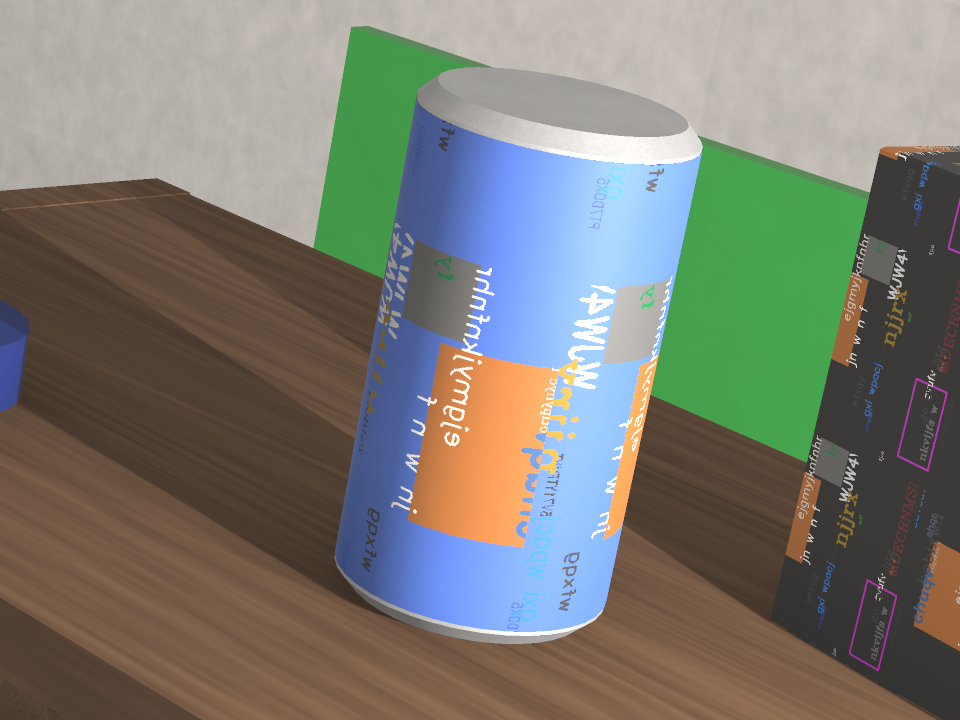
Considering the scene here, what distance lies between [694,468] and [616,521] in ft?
0.464

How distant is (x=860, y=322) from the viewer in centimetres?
63.4

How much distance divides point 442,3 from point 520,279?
14.340 feet

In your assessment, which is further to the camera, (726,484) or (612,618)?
(726,484)

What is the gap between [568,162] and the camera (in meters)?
0.580

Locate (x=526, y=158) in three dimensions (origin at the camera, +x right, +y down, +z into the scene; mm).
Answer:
(10, -44, 580)

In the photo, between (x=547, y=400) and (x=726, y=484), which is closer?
(x=547, y=400)

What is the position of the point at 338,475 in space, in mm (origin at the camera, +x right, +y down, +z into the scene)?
(-37, 30, 705)

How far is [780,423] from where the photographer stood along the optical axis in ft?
5.784

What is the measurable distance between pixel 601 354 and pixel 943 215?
8.6 centimetres

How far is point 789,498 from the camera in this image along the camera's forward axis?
75.3cm

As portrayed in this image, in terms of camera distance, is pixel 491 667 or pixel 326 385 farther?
pixel 326 385

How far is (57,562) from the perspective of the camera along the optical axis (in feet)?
2.024

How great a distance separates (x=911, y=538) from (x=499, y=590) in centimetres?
9.8

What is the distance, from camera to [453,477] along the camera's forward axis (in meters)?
0.603

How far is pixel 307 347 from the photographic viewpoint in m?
0.804

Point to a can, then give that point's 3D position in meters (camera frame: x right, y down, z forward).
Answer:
(514,352), at (0.008, -0.002, 0.592)

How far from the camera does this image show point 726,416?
1.787m
